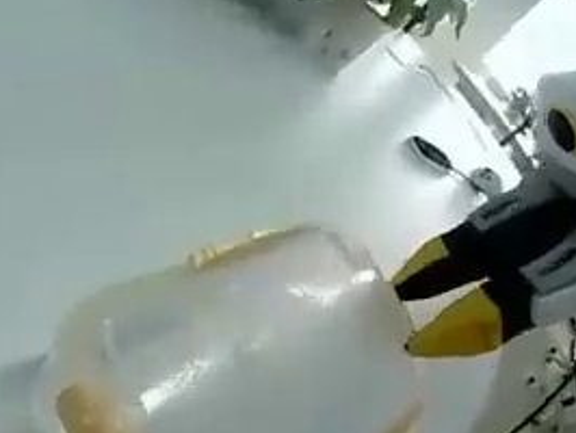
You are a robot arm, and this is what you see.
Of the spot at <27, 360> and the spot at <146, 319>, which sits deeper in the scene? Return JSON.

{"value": "spot at <27, 360>"}

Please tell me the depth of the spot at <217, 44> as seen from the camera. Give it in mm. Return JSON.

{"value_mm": 480}

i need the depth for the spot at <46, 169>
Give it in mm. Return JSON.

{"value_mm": 233}

